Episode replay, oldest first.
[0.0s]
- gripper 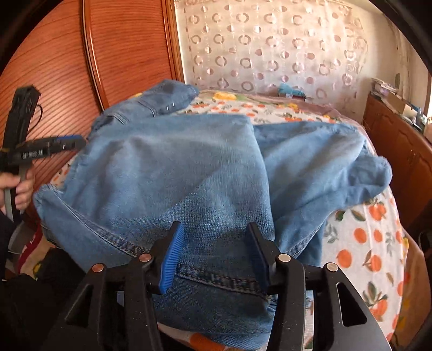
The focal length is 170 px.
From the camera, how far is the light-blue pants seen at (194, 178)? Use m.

Approximately 0.167 m.

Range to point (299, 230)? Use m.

0.118 m from the camera.

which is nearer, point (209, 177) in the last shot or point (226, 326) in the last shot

It looks like point (226, 326) in the last shot is nearer.

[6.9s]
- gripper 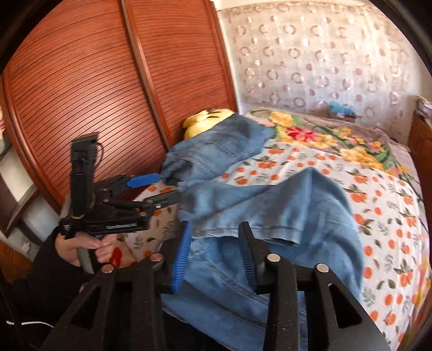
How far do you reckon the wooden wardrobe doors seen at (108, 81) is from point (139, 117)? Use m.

Straight line: 0.261 m.

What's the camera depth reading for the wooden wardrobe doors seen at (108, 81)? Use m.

Roughly 0.565 m from the viewpoint.

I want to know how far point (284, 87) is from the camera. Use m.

Approximately 1.689 m.

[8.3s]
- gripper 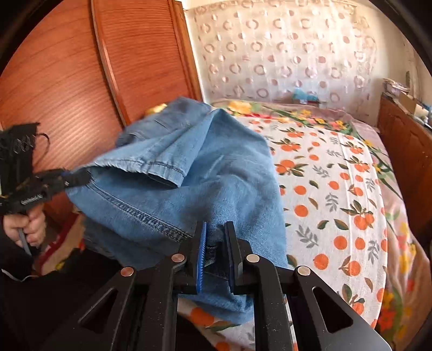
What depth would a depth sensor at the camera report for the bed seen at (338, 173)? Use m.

The depth is 0.257 m.

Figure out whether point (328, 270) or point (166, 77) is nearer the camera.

Pretty sure it's point (328, 270).

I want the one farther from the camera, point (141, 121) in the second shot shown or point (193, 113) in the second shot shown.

Point (193, 113) in the second shot shown is the farther one.

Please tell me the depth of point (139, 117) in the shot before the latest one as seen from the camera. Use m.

Looks like 0.764 m.

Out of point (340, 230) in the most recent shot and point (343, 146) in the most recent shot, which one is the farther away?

That's point (343, 146) in the most recent shot.

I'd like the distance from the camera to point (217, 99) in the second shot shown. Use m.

About 1.172 m from the camera.

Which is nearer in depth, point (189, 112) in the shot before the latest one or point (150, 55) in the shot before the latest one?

I'd say point (150, 55) in the shot before the latest one.

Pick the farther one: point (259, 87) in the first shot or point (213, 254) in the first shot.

Probably point (259, 87) in the first shot.

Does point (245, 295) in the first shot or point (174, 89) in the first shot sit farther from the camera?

Point (174, 89) in the first shot is deeper.

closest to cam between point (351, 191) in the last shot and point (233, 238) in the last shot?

Point (233, 238) in the last shot is nearer.

